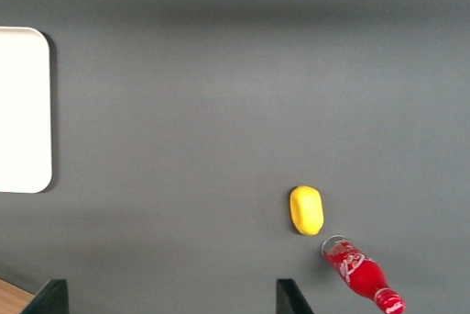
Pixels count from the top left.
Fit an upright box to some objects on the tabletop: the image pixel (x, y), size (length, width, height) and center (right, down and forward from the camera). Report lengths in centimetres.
- yellow oval object: [306, 204]; [7.7, 4.7, 4.5]; [11.3, 8.5, 58.9] cm

